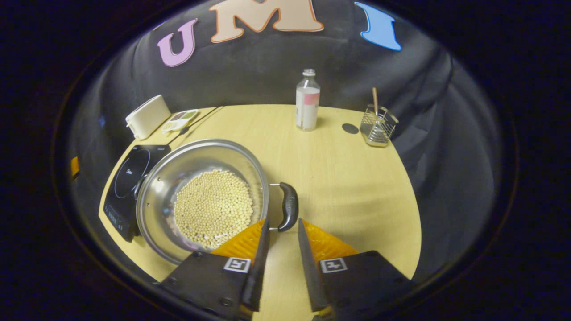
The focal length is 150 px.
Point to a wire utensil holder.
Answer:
[378, 127]

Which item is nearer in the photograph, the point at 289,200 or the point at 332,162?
the point at 289,200

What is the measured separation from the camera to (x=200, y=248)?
179 millimetres

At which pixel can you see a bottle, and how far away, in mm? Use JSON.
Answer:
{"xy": [308, 107], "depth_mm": 335}

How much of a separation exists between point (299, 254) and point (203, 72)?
705 mm

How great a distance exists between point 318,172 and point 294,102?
35.2cm

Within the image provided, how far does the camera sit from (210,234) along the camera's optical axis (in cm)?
20.0

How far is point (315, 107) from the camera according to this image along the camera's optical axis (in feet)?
1.126

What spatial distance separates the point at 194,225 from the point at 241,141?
0.879 ft

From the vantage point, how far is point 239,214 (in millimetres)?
236

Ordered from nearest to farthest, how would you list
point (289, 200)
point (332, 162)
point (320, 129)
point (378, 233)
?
1. point (289, 200)
2. point (378, 233)
3. point (332, 162)
4. point (320, 129)

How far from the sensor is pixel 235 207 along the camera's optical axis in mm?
245

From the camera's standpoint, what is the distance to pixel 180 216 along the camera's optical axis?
219mm

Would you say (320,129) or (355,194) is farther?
(320,129)

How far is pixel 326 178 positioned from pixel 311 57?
0.426 m

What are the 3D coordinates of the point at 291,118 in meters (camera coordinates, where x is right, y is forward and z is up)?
(0.018, 0.444, 0.167)

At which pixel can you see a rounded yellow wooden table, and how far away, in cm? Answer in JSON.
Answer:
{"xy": [348, 178], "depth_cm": 29.0}

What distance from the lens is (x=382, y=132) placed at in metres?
0.320

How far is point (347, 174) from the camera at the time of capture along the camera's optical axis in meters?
0.295

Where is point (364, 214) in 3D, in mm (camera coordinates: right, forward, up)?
(151, 232, -112)
